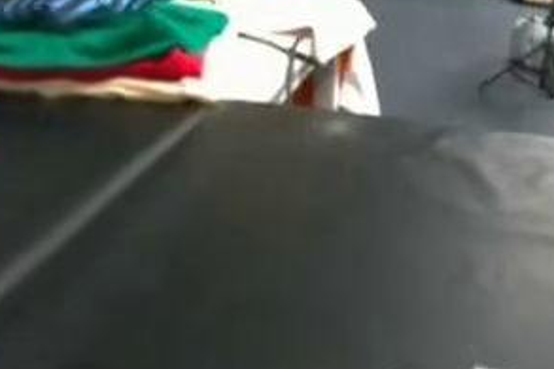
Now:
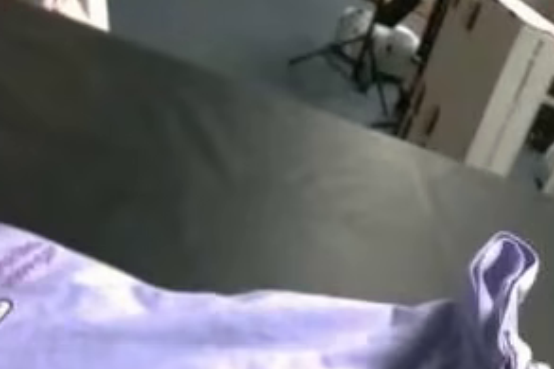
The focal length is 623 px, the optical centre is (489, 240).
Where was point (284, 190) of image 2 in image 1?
out of view
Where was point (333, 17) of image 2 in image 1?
[505, 33]
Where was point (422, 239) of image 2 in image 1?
out of view
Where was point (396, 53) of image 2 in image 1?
out of view
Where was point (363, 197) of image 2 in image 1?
out of view
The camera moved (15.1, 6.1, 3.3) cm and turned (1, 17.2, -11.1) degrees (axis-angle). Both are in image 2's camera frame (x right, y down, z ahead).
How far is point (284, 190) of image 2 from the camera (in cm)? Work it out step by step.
Same point in image 1: out of view, so can't triangulate
Estimated depth ≈ 43.6 cm
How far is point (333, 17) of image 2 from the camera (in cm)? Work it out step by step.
Same point in image 1: (505, 33)
Lens distortion: small
With the camera's turn undone = (505, 33) rotated by (-1, -17.2, 11.1) degrees = (356, 28)
Parallax in x = 356 − 333 = 23 px
Pixels from centre = 356 − 489 = -133 px
Depth = (focal length × move right − pixels from centre × move ahead) / parallax = (623 × 15.1 − (-133) × 3.3) / 23 = (9407.3 − (-438.9)) / 23 = 9846.2 / 23 = 428.1 cm
